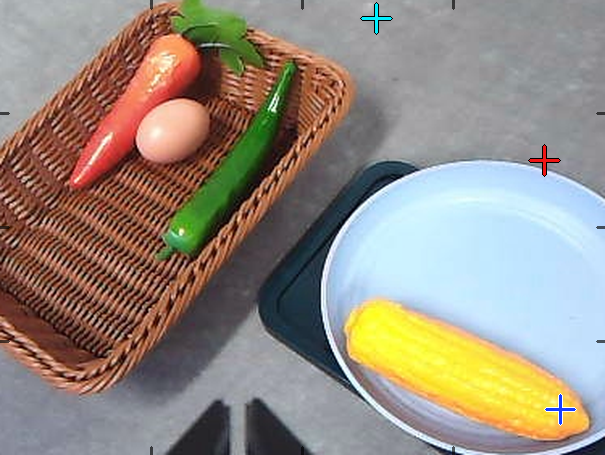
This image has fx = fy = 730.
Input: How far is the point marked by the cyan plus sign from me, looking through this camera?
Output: 635 mm
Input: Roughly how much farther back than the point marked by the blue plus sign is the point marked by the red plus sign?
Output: 141 mm
